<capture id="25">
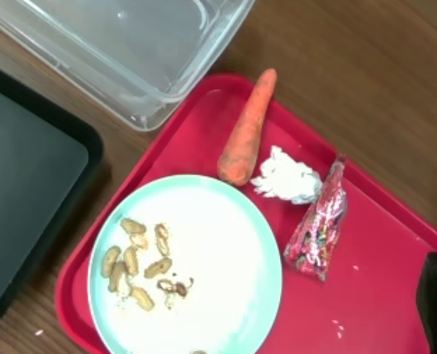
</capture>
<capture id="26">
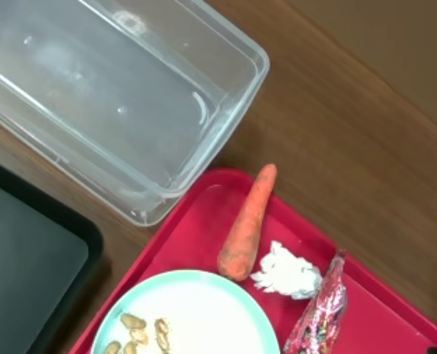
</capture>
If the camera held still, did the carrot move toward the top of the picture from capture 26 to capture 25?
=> yes
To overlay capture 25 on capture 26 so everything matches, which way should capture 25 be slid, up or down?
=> down
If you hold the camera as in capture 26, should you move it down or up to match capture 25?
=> down
